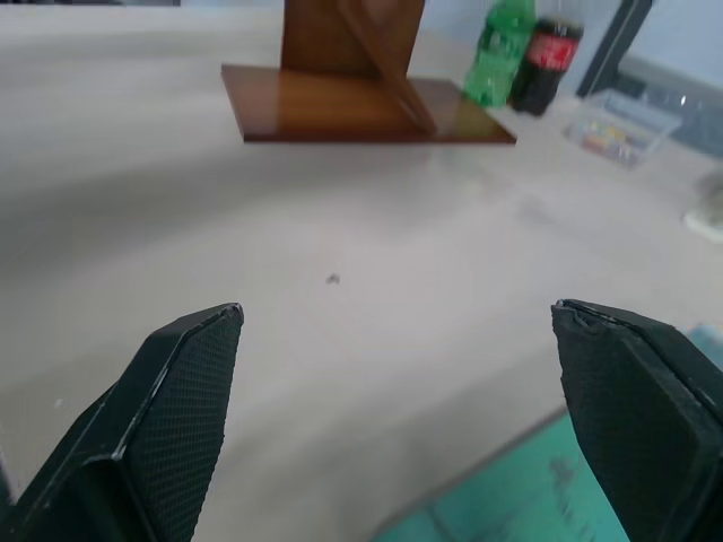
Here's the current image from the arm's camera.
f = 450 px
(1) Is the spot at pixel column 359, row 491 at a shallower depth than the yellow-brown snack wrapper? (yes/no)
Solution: This image doesn't seem to have a yellow-brown snack wrapper in it.
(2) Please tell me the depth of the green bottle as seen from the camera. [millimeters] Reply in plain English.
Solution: The camera is 512 millimetres from the green bottle.
